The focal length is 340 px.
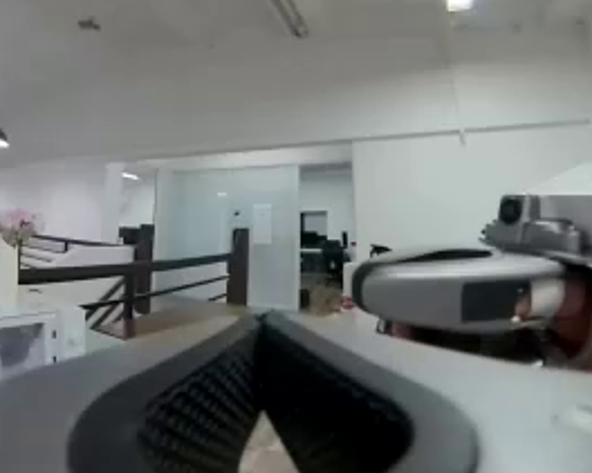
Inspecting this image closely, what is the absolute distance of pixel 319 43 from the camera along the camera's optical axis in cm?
322.3

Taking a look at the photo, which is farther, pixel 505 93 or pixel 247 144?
pixel 247 144

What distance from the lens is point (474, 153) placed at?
292.4cm

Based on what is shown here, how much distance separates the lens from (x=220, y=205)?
569.0 centimetres

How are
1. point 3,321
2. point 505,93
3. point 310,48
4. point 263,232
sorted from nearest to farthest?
1. point 3,321
2. point 505,93
3. point 310,48
4. point 263,232

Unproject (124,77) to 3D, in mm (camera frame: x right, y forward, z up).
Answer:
(-2350, 3875, 2127)

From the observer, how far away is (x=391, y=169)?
315.3cm

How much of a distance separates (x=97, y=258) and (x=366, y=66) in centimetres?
364.3

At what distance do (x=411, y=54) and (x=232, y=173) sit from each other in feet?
11.690

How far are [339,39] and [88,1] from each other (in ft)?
9.022

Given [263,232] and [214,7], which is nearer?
[214,7]

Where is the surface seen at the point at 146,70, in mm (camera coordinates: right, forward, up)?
(-1957, 3775, 2145)

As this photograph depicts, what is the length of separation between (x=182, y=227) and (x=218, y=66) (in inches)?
126.14

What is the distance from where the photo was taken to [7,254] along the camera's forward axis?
0.763 metres

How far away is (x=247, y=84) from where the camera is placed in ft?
11.324

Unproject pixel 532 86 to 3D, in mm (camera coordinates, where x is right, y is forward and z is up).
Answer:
(2292, 2700, 1286)

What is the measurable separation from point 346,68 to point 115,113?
122.10 inches

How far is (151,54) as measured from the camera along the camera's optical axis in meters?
3.745

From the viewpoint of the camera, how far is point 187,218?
584.8cm

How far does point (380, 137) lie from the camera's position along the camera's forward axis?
10.256ft

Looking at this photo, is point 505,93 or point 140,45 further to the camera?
point 140,45

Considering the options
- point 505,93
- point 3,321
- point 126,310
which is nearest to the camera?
point 3,321

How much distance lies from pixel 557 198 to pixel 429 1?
11.709ft
